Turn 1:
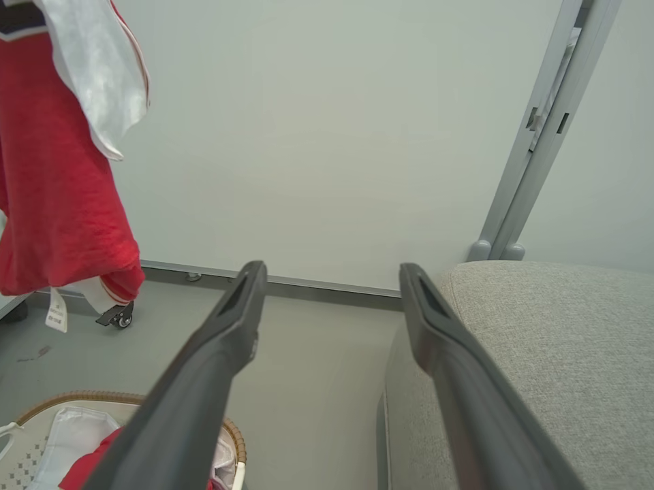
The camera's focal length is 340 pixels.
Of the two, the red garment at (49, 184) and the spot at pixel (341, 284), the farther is the spot at pixel (341, 284).
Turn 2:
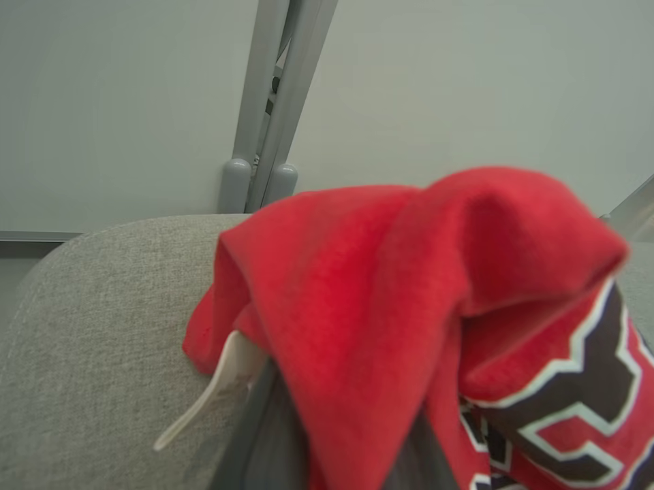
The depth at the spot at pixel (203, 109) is 41 cm.
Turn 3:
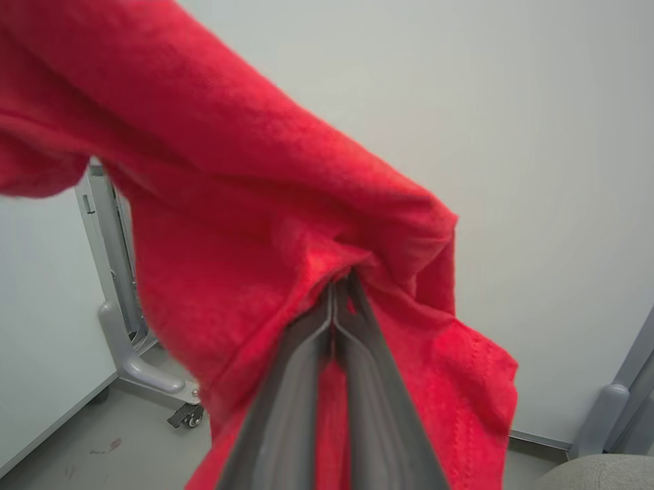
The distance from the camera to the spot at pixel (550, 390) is 58 cm.
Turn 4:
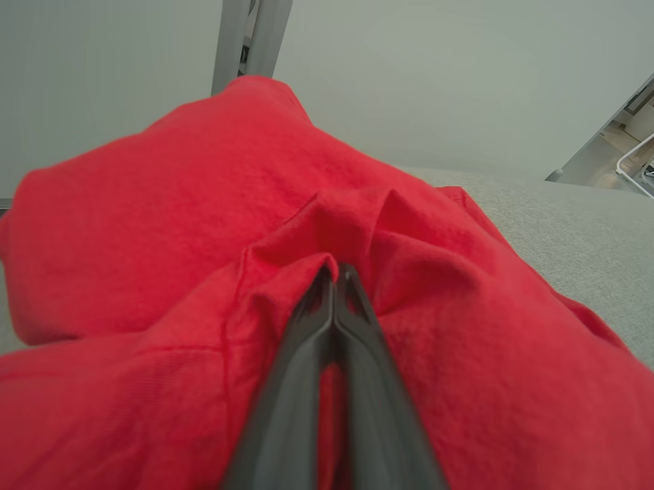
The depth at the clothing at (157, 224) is 11 cm.
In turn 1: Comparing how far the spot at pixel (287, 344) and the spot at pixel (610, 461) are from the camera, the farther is the spot at pixel (287, 344).
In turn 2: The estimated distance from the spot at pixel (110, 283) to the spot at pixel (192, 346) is 6 cm.
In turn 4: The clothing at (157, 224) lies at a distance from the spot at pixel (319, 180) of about 6 cm.
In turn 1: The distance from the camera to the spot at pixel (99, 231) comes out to 19 cm.
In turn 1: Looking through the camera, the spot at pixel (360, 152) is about 63 cm away.
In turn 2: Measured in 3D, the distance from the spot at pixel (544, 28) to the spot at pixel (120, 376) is 62 cm.
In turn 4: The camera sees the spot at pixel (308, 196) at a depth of 12 cm.
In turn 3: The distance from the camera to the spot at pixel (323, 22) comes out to 46 cm.
